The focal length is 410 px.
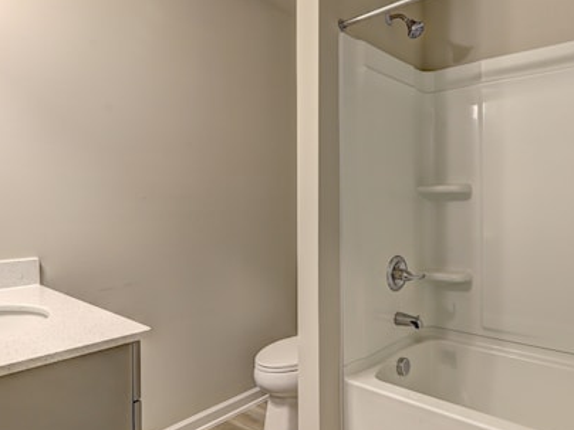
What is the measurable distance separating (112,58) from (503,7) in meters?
1.86

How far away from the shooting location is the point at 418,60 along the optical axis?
84.7 inches

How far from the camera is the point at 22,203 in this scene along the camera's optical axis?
1.79 metres

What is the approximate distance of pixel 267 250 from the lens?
2.62 m

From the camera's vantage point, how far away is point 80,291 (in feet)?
6.30

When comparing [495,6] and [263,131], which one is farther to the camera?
[263,131]

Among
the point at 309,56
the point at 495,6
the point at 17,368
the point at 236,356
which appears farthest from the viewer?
the point at 236,356

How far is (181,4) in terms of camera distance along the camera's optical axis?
2198 mm

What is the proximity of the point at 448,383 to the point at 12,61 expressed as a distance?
230cm

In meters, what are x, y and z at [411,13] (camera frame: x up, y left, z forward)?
(1.06, -0.66, 2.08)

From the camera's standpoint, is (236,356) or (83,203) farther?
(236,356)

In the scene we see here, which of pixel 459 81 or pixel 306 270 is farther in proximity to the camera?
pixel 459 81

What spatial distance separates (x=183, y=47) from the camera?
2205mm

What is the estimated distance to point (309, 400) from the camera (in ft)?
5.43

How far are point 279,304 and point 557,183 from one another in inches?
68.9

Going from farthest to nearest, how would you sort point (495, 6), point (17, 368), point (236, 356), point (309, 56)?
point (236, 356), point (495, 6), point (309, 56), point (17, 368)

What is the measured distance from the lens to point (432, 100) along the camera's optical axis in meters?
2.08

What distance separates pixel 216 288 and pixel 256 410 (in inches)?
29.7

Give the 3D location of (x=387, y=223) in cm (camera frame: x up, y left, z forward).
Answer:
(-4, -48, 189)

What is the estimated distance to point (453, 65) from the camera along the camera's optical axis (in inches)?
81.0

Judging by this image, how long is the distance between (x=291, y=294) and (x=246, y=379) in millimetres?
576

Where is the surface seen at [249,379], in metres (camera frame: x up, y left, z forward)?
(-0.96, 0.20, 2.52)

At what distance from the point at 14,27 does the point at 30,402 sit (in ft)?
4.75
